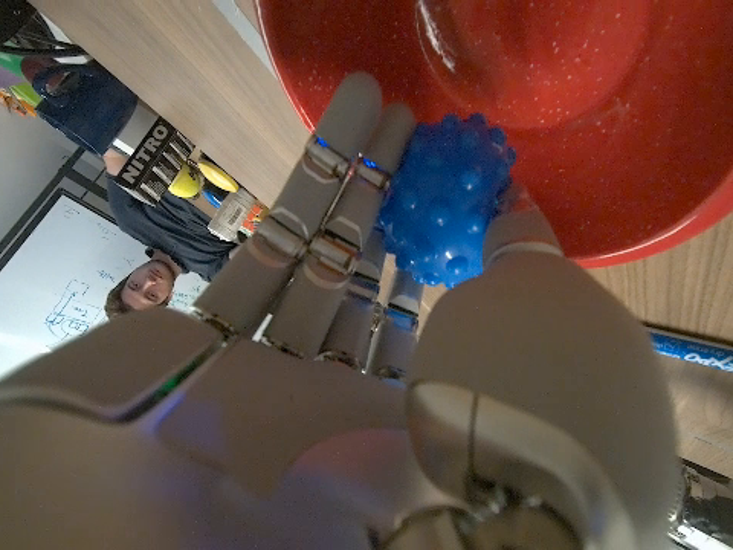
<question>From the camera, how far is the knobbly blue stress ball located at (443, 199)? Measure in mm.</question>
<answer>106</answer>
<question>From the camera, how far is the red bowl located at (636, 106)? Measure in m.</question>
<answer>0.119</answer>
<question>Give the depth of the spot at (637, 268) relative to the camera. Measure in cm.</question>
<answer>20.5</answer>
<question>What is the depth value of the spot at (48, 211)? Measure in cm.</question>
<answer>148.9</answer>
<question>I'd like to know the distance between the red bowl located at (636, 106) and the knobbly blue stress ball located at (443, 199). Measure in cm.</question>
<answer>8.6</answer>
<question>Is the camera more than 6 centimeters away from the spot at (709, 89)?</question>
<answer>yep</answer>
